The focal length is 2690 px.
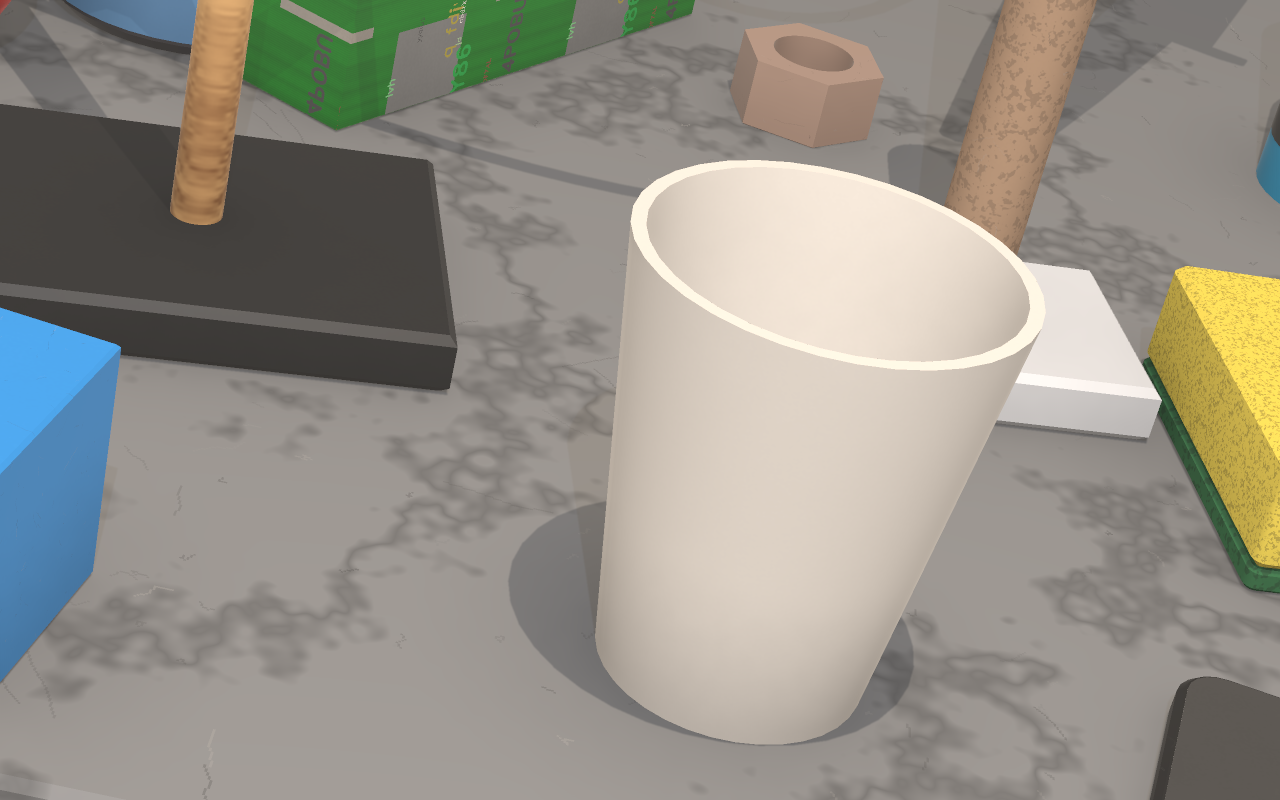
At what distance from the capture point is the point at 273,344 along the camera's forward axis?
608 millimetres

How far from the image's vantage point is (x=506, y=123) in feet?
2.478

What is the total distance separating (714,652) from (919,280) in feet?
0.286

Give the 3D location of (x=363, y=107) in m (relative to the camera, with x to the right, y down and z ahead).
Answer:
(-0.075, -0.080, 0.732)

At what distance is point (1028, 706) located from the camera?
0.561 meters

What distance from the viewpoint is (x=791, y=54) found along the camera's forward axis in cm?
80.5

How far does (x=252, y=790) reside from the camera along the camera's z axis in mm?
487

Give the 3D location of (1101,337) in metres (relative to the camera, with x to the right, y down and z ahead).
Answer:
(0.117, -0.016, 0.683)

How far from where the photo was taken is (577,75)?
0.794 m

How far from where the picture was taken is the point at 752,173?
535mm

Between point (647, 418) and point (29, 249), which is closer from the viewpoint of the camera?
point (647, 418)

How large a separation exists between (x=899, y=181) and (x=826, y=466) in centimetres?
30.3

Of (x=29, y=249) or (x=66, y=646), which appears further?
(x=29, y=249)

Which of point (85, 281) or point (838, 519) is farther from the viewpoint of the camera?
point (85, 281)

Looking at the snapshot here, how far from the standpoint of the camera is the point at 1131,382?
0.665 metres

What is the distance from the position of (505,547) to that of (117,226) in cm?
13.0

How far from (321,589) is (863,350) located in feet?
0.396
